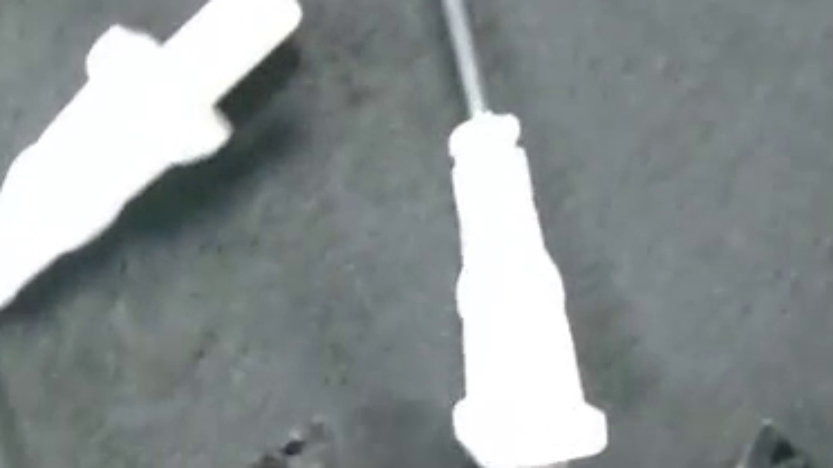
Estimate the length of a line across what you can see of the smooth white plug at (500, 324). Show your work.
Real size ≈ 4.0 cm
Edge pixels: (450, 153), (542, 465)
Apparent size = √((542 − 450)² + (465 − 153)²) = 325 px
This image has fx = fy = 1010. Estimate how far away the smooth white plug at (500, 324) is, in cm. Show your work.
Depth = focal length × real size ÷ apparent size = 1010 × 4.0 ÷ 325 = 12.4 cm
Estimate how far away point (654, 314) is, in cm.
13.5
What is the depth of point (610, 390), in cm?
13.6
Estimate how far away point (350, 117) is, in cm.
12.6
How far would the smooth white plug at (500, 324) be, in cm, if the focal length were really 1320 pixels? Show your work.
Depth = focal length × real size ÷ apparent size = 1320 × 4.0 ÷ 325 = 16.2 cm
